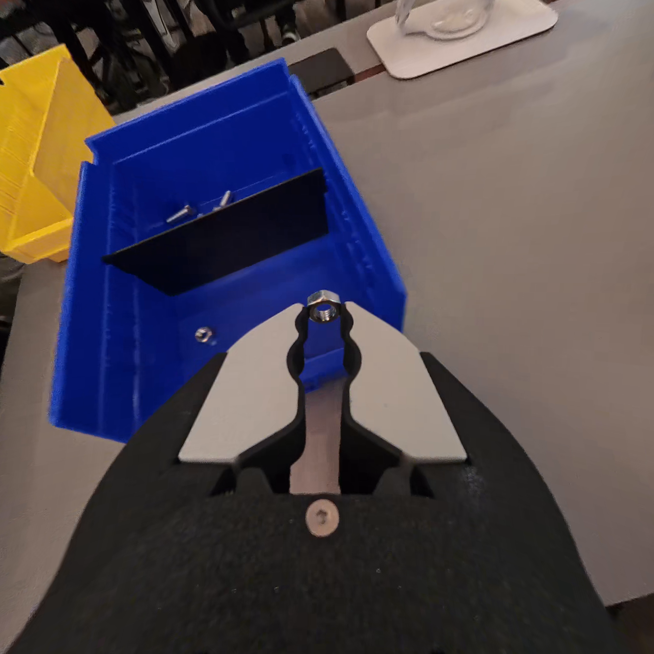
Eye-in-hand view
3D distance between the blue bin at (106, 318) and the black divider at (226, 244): 11.4 centimeters.
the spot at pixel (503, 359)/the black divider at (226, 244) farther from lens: The black divider at (226, 244).
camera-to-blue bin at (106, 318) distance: 21.2 centimeters.
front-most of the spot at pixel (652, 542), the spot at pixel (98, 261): The spot at pixel (652, 542).
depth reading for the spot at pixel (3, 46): 286.1 centimeters.
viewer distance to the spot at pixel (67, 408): 16.4 centimeters.
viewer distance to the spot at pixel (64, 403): 16.3 centimeters.
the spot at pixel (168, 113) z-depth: 27.1 centimeters.
